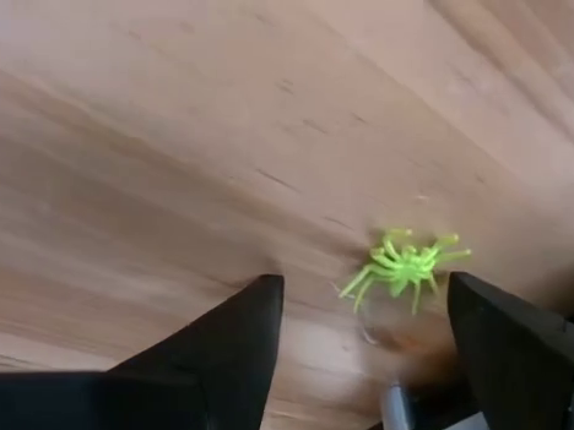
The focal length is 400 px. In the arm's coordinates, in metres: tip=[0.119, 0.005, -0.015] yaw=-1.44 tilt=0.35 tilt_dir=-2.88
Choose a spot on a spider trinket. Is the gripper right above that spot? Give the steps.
Spider trinket: at (401, 268)
Where the gripper would land: (370, 285)
Error right in the image ≈ 0.008 m
Error up in the image ≈ 0.007 m
Image right, in the arm's axes = (cos(yaw), sin(yaw)) = (cos(-1.44), sin(-1.44)) = (0.130, -0.991)
Image up, in the arm's axes = (-sin(yaw), cos(yaw)) = (0.991, 0.130)
Move = error right * image right + error up * image up = 0.008 * (0.130, -0.991) + 0.007 * (0.991, 0.130) = (0.008, -0.007) m
Target = tip + move = (0.119, 0.005) + (0.008, -0.007) = (0.127, -0.002) m
Length of the move = sqrt(0.008^2 + (-0.007)^2) = 0.011 m
Lined up (within 0.02 m)? 0.011 < 0.02, so yes
